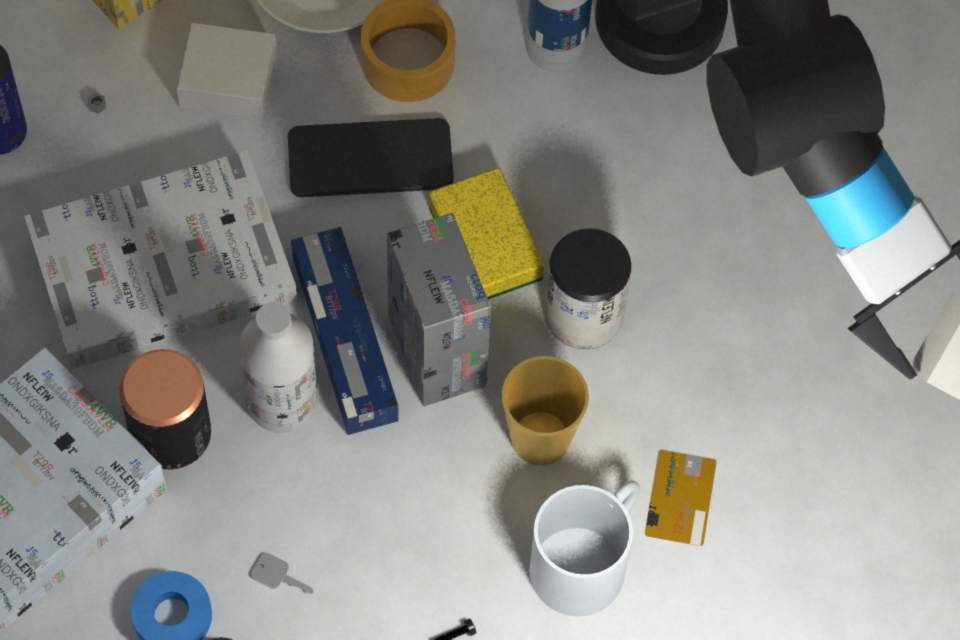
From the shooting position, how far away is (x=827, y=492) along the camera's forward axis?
2473mm

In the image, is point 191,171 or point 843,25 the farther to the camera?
point 191,171

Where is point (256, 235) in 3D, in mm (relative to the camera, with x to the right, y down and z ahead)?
(-208, -79, 2532)

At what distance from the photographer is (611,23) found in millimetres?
2639

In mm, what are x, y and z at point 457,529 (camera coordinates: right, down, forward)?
(-20, 189, 2450)

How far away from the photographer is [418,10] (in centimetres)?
264.0

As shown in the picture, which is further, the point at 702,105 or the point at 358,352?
the point at 702,105

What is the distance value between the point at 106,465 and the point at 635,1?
655 mm

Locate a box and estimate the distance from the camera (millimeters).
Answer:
(227, 70), 2603 millimeters

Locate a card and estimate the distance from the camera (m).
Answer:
[680,497], 2.467 m

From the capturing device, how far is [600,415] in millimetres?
2500

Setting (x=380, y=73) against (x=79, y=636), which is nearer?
(x=79, y=636)

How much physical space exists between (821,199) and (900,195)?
62 mm

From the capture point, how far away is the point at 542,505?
2353mm

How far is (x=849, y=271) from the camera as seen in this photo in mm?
2135

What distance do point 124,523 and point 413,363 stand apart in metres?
0.298

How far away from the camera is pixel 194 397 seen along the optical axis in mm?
2379

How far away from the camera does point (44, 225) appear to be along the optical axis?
8.307 ft

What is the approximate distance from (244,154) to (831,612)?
695 millimetres
